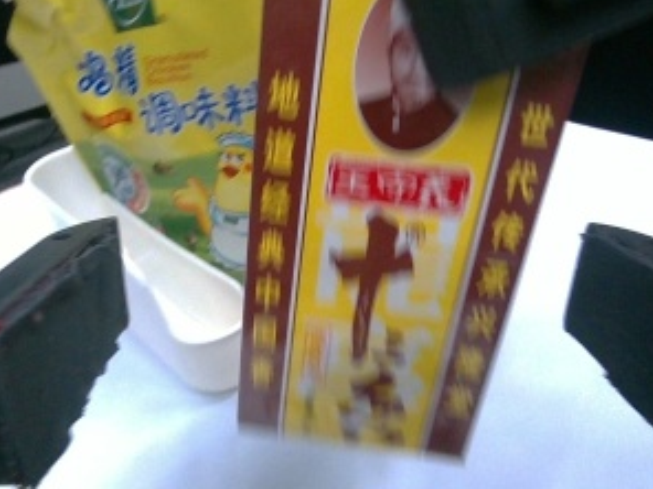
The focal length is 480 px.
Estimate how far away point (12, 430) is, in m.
0.061
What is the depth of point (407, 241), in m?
0.108
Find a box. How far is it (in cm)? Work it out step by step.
Location: (400, 166)
Edges: (252, 188), (533, 224)
Size in the image = sqrt((533 - 252)^2 + (224 - 188)^2) = 283 px
Physical size: about 6.2 cm
Depth = focal length * physical size / size in the image = 480 * 6.2 / 283 = 10.5 cm
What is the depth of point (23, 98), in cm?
156.9
